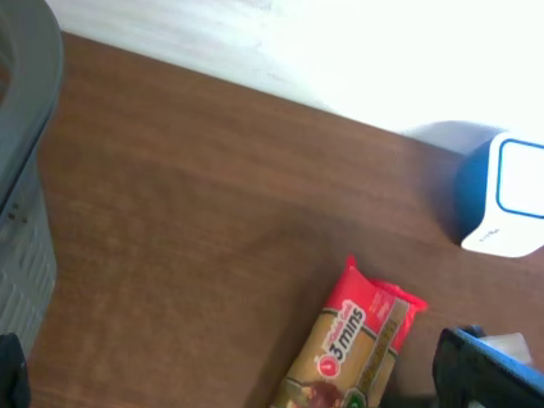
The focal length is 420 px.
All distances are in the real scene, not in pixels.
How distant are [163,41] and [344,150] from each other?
27.1cm

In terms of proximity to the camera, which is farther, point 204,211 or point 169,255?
point 204,211

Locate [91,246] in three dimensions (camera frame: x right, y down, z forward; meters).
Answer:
(-0.184, 0.043, 0.408)

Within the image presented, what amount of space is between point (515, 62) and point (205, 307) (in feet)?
1.365

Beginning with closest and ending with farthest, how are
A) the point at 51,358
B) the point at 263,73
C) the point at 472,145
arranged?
the point at 51,358 < the point at 263,73 < the point at 472,145

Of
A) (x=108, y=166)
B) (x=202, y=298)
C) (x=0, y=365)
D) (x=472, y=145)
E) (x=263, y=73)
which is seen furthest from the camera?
(x=472, y=145)

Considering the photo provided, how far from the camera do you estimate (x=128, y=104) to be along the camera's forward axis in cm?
49.5

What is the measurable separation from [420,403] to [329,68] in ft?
1.232

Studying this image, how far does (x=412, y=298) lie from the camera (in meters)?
0.427

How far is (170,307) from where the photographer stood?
1.322ft

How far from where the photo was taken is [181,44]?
51.8 cm

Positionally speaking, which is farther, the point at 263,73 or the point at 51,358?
the point at 263,73

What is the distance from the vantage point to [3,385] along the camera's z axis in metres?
0.083

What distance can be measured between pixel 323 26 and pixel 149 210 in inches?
10.97

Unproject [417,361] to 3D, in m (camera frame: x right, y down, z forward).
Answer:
(0.152, 0.165, 0.447)

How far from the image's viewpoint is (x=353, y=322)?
0.406 meters

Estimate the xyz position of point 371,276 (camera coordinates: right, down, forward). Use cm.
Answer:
(11.1, 8.2, 47.8)

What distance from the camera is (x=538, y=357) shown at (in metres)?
0.487

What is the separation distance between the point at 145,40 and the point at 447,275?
470mm

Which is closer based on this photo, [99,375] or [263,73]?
[99,375]

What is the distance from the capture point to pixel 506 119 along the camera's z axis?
1.761 ft

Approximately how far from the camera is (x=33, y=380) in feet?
1.126

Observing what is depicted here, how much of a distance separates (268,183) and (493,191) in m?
0.251
